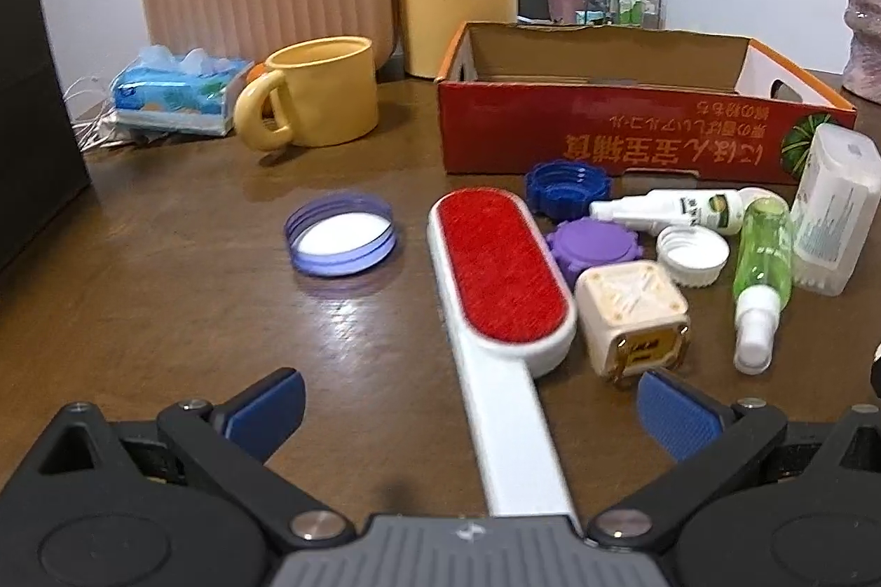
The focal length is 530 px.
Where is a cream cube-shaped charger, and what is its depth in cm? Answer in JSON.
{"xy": [633, 316], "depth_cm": 20.9}
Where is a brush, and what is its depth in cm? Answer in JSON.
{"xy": [504, 309], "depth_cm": 22.2}
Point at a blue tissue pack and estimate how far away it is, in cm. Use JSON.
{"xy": [178, 92], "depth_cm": 44.0}
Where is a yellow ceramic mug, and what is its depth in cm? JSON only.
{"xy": [322, 92], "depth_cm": 41.0}
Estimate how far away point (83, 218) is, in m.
0.360
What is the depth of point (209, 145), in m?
0.462
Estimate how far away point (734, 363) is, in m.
0.225
